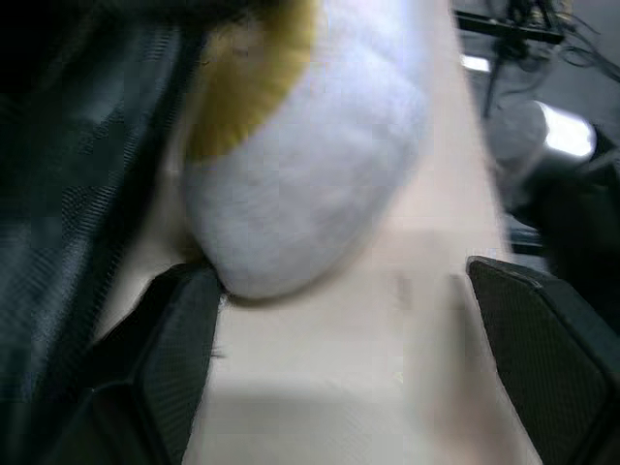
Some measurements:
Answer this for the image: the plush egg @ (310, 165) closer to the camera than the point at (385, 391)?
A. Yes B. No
A
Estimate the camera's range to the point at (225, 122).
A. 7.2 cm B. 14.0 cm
A
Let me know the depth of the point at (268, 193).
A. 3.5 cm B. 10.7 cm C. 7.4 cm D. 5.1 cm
C
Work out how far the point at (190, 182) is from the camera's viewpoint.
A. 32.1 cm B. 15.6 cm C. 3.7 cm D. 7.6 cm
D
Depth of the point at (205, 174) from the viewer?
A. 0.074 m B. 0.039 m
A
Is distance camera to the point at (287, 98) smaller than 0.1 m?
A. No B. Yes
B
